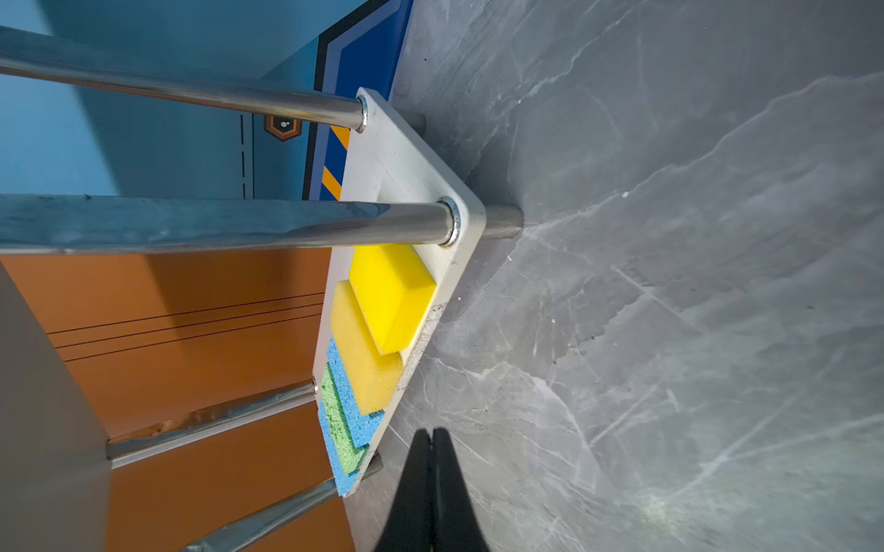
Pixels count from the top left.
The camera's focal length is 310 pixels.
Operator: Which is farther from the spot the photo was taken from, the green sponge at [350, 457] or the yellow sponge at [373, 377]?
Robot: the green sponge
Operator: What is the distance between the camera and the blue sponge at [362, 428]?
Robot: 0.326 m
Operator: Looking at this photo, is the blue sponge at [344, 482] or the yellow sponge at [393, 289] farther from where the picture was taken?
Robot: the blue sponge
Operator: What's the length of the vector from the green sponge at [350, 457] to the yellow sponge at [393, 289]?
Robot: 0.251 m
